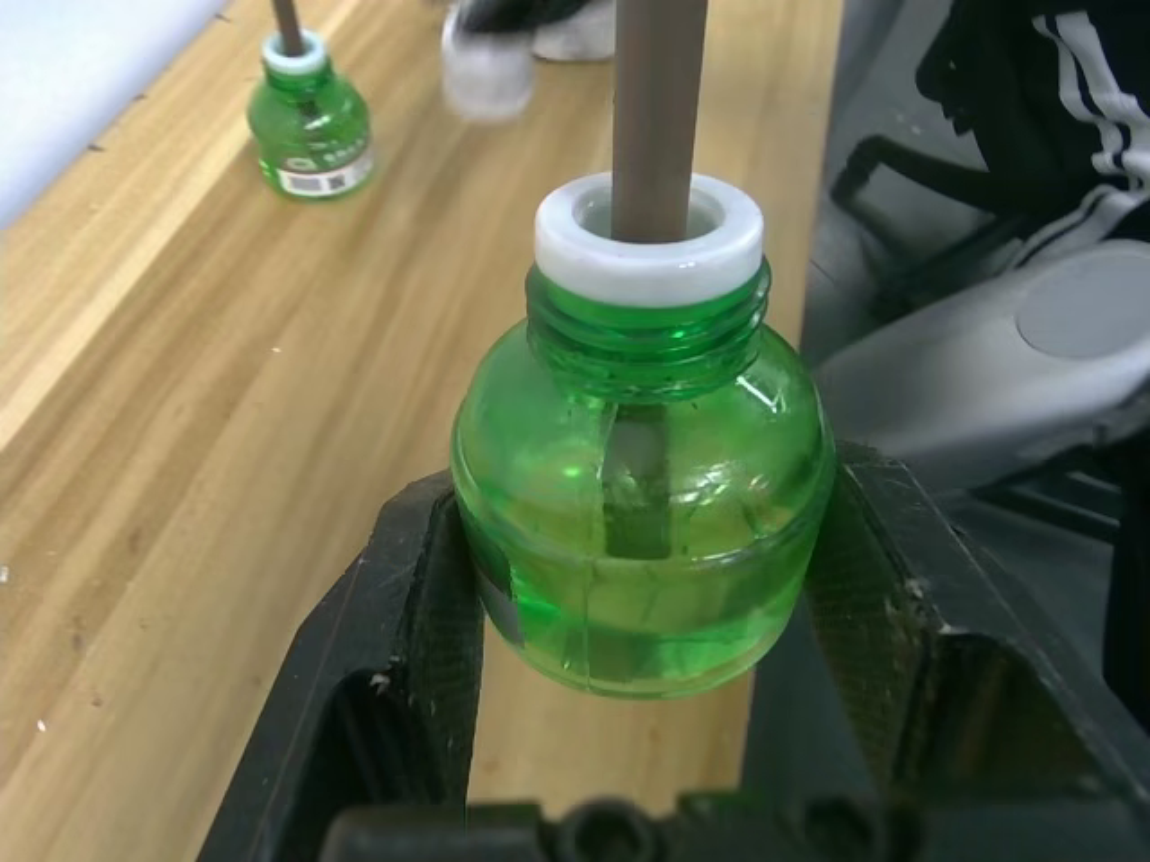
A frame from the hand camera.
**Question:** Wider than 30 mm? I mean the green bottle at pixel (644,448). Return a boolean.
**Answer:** True

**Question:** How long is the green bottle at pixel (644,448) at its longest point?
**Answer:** 61 mm.

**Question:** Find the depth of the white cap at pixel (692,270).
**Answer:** 63 mm.

